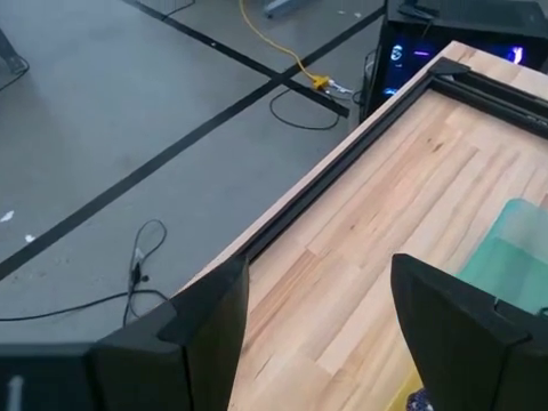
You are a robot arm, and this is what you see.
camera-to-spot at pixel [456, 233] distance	48 cm
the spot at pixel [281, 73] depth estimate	222 cm
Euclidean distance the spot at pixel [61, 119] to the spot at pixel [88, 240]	83 cm
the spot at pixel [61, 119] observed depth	196 cm
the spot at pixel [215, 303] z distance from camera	7 cm
